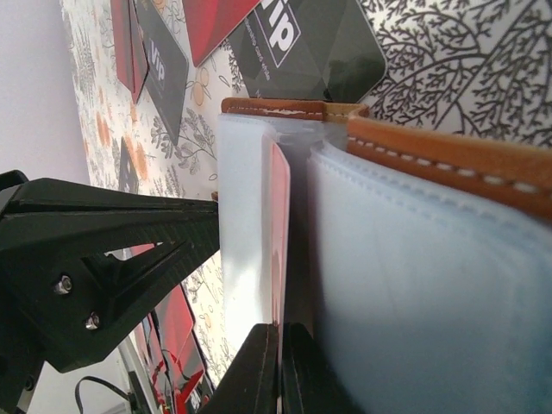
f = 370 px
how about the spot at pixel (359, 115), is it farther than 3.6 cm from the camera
yes
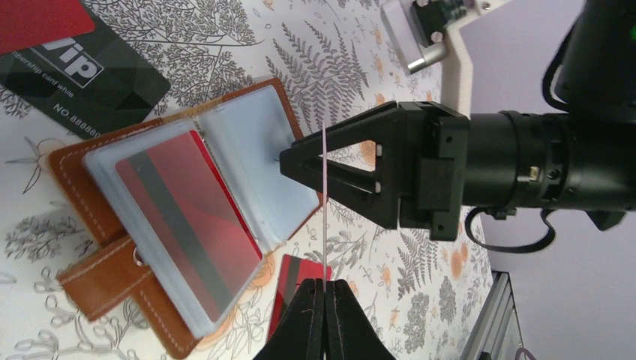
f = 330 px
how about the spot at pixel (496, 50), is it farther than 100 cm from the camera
no
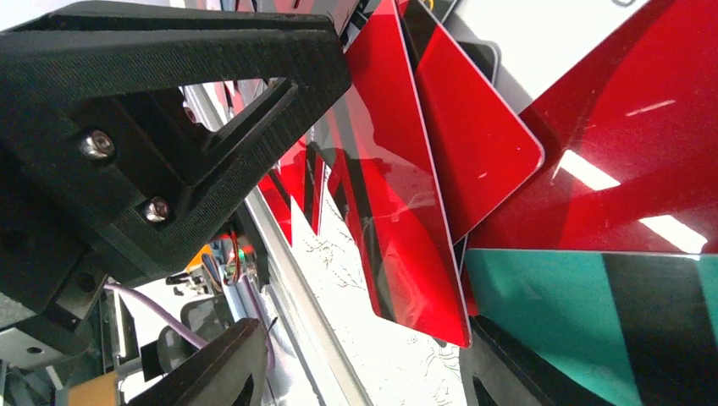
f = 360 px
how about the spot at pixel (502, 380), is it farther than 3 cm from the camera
yes
